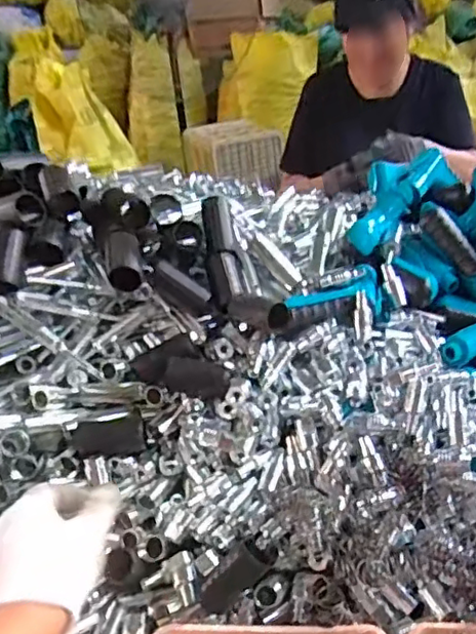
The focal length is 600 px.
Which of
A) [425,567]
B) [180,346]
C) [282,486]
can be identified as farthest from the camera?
[180,346]

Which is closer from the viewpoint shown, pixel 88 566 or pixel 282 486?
pixel 88 566

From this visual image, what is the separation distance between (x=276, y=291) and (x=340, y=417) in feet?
0.618

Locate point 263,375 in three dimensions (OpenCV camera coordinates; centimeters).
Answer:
(2.7, 6.3, 63.3)

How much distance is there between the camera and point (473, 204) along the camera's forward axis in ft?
2.532

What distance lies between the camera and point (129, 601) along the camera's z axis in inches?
21.68

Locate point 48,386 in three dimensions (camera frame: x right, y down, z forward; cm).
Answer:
(-19.2, 7.7, 67.1)

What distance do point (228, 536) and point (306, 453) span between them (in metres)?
0.109

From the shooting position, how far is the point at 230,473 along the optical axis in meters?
0.593

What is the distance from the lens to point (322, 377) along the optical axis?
1.967 ft

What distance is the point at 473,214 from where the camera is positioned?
0.764 m

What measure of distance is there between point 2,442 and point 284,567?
308mm

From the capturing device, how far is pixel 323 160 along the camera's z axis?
179.1cm

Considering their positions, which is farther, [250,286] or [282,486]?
[250,286]

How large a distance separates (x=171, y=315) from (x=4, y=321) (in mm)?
166

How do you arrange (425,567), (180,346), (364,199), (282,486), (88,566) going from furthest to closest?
(364,199) → (180,346) → (282,486) → (425,567) → (88,566)

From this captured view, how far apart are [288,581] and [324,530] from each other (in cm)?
6.1

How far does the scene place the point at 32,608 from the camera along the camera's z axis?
1.183 feet

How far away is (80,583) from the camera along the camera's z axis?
1.284 feet

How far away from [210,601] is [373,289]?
0.384 meters

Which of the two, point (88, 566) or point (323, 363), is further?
point (323, 363)

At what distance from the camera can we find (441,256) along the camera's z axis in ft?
2.371

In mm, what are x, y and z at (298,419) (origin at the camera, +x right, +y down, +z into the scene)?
(60, 102, 593)
